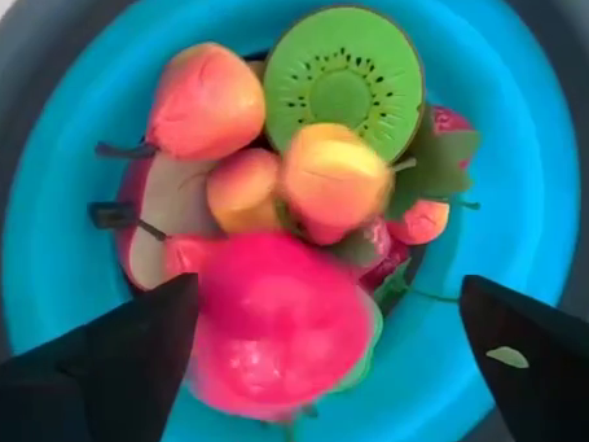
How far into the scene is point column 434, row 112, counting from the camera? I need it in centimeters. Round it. 13 cm
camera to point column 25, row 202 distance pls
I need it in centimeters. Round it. 10 cm
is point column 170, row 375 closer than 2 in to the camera no
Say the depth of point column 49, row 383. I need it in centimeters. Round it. 5 cm
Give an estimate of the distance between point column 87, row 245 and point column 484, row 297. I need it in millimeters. 108 mm
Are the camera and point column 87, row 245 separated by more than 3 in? yes
